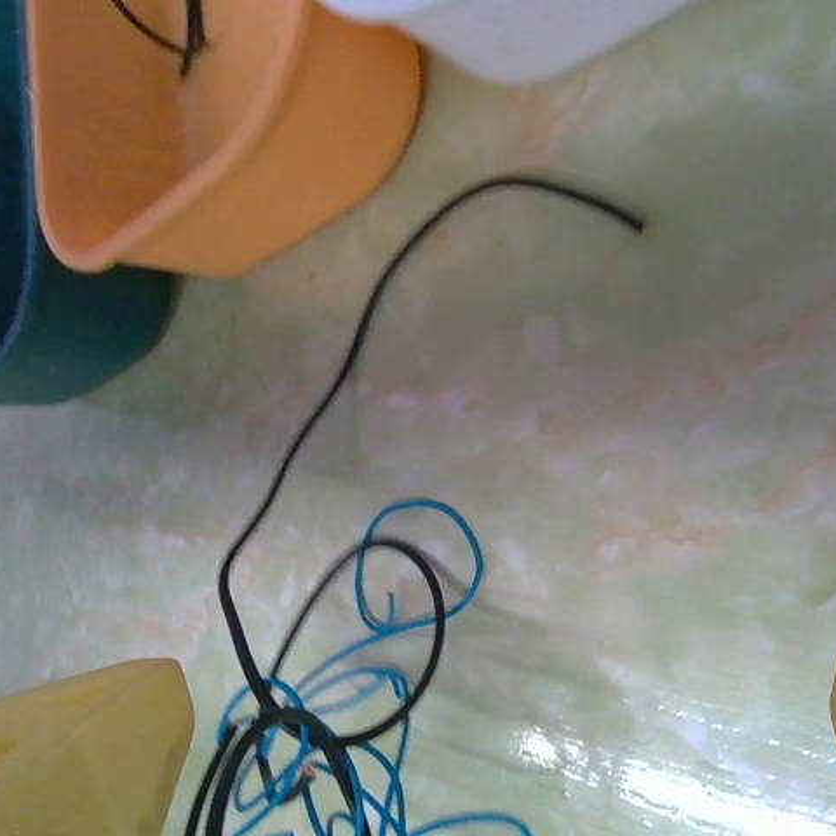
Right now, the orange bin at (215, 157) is one hundred seventy-three millimetres from the gripper tips.
